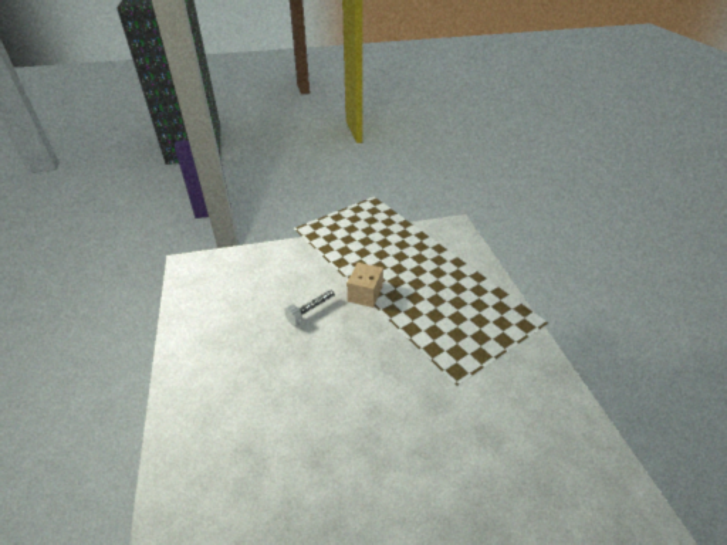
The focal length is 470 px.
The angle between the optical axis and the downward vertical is 49 degrees.
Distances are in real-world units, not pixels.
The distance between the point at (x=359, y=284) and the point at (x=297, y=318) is 5.2 in.
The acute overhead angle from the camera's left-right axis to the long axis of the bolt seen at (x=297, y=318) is 41 degrees.
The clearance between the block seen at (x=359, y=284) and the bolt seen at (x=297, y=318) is 0.9 in.
